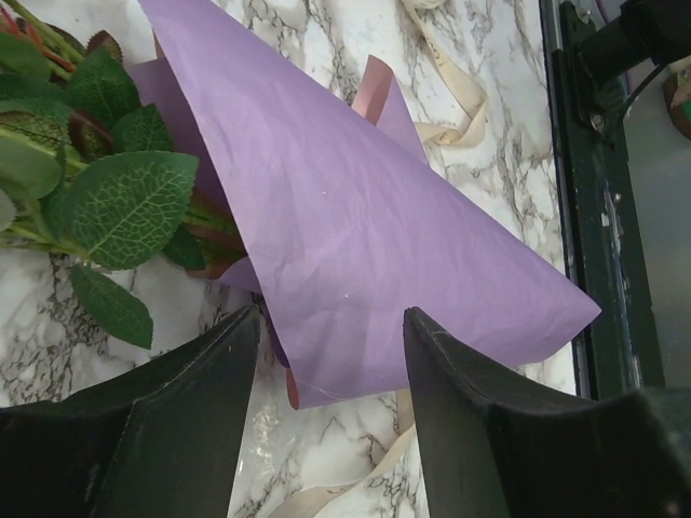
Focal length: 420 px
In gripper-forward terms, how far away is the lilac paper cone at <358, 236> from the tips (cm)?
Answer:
4.5
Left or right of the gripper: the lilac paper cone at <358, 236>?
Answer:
right
